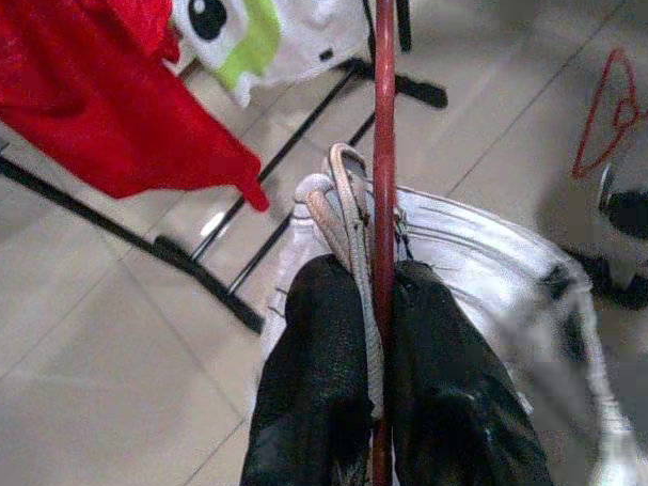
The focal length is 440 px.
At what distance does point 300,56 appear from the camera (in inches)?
32.88

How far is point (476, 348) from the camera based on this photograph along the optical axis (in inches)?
2.48

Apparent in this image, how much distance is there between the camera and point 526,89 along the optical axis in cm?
94.4

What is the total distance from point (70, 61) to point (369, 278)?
603 millimetres

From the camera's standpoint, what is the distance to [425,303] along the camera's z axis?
0.07 meters

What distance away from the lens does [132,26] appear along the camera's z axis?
0.48m

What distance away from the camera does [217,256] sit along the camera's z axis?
1030 millimetres

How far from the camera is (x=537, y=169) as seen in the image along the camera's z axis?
0.88 meters

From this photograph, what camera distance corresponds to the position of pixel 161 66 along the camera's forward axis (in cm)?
56.7

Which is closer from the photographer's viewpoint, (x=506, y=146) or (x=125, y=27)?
(x=125, y=27)

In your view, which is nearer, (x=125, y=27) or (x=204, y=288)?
(x=125, y=27)

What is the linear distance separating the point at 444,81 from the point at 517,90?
16.2cm

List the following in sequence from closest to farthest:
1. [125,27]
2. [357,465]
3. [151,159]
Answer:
[357,465] → [125,27] → [151,159]

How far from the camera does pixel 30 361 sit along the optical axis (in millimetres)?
1073

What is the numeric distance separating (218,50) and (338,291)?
0.82m

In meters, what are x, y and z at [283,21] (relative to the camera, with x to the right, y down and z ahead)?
(-0.072, -0.391, 0.767)

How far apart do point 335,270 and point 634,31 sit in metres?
1.18

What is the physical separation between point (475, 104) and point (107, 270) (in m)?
0.97

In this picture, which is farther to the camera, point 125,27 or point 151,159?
point 151,159

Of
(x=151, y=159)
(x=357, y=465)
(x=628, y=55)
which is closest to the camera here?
(x=357, y=465)

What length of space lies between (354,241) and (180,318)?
0.97m

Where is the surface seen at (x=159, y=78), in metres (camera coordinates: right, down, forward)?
(-0.219, -0.218, 0.579)

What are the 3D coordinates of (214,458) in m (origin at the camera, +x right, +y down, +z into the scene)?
(-0.217, 0.427, 0.857)
